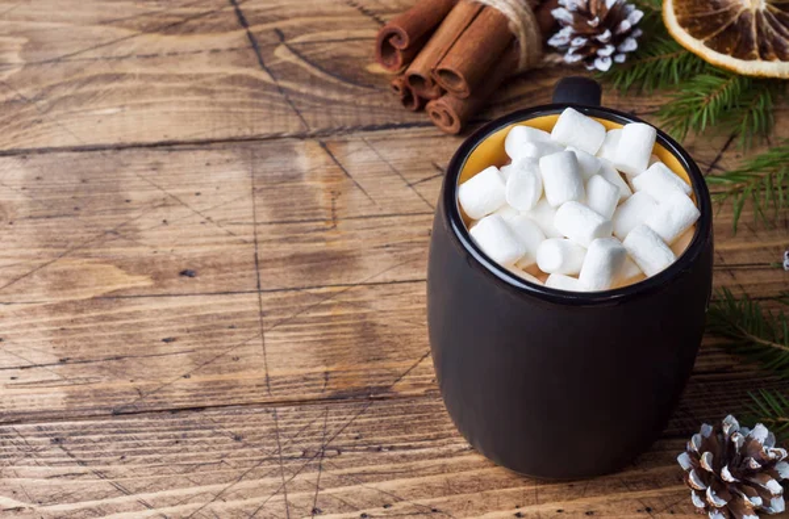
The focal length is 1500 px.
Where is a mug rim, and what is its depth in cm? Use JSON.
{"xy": [576, 294], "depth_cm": 43.1}
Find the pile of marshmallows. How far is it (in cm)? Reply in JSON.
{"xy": [581, 205], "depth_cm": 44.5}
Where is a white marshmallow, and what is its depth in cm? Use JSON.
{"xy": [660, 181], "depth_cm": 45.7}
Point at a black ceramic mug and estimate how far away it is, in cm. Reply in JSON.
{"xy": [558, 338], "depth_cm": 44.1}
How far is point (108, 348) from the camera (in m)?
0.544
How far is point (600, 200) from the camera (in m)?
0.451
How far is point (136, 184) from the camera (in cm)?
59.8
